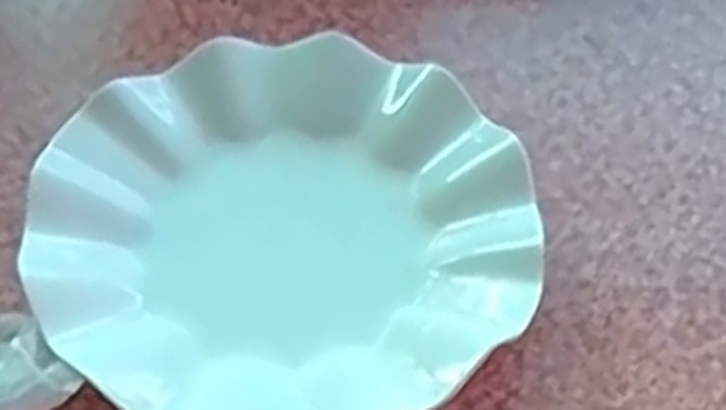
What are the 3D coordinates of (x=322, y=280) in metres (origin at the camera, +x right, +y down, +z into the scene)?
(-0.015, 0.028, 0.403)

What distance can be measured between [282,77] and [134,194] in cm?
8.0

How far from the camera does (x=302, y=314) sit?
1.291 ft

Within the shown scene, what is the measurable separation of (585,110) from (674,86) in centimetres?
4.4

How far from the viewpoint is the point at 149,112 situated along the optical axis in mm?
438

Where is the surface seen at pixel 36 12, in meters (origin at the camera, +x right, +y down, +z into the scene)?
(-0.149, -0.088, 0.504)

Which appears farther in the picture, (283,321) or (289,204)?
(289,204)

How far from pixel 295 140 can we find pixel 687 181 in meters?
0.163

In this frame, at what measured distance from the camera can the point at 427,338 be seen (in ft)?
1.241

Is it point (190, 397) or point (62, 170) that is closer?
point (190, 397)

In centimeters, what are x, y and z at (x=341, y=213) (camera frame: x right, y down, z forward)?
(-0.8, 0.3, 42.7)

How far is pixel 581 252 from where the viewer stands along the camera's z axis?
41.8cm

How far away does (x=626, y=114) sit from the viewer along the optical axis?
1.537 feet

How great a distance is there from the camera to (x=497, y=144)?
42.4cm

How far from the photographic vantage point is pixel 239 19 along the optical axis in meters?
0.501

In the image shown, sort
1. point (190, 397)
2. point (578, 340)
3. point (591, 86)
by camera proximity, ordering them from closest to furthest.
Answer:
1. point (190, 397)
2. point (578, 340)
3. point (591, 86)

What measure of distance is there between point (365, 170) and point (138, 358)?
12.2 cm

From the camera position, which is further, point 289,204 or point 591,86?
point 591,86

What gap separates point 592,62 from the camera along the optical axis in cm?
48.9

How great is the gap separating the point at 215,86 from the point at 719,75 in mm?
223

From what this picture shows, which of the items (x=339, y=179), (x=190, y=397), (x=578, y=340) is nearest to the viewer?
(x=190, y=397)

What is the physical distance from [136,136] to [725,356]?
0.240 meters

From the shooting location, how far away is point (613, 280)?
1.349 feet
